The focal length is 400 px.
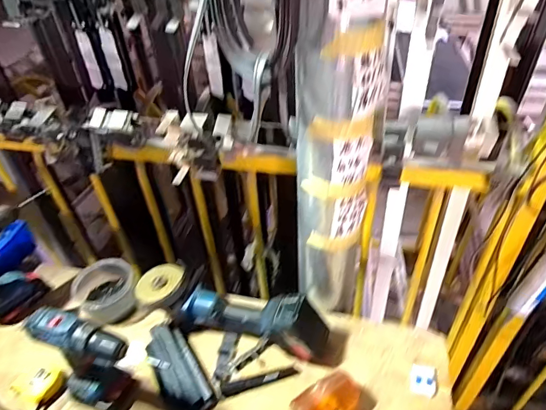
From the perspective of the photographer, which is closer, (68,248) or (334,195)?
(334,195)

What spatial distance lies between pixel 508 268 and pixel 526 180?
247 mm

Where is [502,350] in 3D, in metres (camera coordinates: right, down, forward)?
(0.655, 0.413, 1.105)

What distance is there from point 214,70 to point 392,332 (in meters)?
0.689

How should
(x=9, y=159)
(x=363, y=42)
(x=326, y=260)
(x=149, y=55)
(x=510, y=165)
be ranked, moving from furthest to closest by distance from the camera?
1. (x=9, y=159)
2. (x=149, y=55)
3. (x=510, y=165)
4. (x=326, y=260)
5. (x=363, y=42)

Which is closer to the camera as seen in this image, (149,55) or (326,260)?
(326,260)

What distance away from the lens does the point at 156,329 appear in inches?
32.11

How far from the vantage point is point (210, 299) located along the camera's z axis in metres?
0.804

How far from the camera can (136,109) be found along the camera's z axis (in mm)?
1049

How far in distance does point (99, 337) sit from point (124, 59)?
66.7cm

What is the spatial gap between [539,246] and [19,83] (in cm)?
153.5

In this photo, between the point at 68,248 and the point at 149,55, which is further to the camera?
the point at 68,248

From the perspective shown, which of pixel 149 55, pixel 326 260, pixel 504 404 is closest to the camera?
pixel 326 260

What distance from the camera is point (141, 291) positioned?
84.0cm

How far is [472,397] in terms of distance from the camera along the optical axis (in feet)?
4.109

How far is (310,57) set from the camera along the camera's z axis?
514 mm

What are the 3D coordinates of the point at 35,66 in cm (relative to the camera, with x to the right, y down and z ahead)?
(-89.0, -51.8, 152.1)

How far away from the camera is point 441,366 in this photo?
0.712 metres

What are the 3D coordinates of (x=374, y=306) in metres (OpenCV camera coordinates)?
(0.308, 0.307, 1.187)

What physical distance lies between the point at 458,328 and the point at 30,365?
1.047 metres

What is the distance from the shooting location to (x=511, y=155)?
0.826 meters

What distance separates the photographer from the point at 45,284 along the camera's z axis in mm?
939

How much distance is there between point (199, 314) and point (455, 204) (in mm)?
654
